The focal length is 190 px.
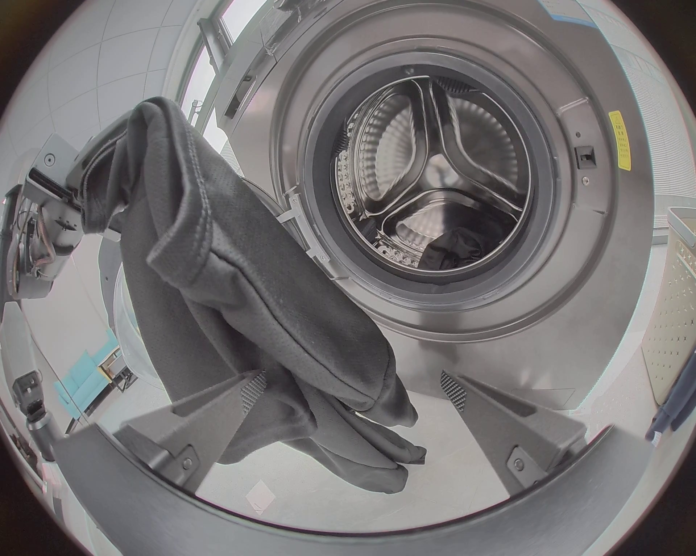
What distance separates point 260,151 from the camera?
26.7 centimetres

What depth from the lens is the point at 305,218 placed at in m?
0.31

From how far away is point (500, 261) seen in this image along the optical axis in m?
0.22

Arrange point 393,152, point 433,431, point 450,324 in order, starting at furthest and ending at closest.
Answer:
point 393,152, point 433,431, point 450,324

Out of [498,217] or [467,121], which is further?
[498,217]

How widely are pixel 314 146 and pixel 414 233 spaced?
1.262 ft

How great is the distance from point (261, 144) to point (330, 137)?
12.5cm

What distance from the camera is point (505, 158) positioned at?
295 millimetres

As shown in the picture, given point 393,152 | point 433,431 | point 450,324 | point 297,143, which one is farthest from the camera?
point 393,152

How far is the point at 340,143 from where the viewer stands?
0.835ft

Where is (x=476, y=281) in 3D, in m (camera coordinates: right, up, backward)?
(0.170, -0.005, -0.222)

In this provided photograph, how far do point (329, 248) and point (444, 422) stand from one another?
0.45 metres

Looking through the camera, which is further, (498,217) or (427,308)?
(498,217)

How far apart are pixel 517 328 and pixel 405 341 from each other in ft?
0.64

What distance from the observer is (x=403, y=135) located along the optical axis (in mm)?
389

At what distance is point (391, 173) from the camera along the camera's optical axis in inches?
18.25

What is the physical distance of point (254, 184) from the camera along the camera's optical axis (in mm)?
277

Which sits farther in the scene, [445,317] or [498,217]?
[498,217]

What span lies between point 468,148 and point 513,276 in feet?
1.09

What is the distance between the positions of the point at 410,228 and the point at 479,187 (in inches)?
8.55

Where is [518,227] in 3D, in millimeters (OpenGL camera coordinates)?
(226, 68, -193)

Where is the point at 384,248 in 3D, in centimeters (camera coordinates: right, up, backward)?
(10.5, 9.0, -55.7)

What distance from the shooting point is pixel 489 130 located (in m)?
0.28
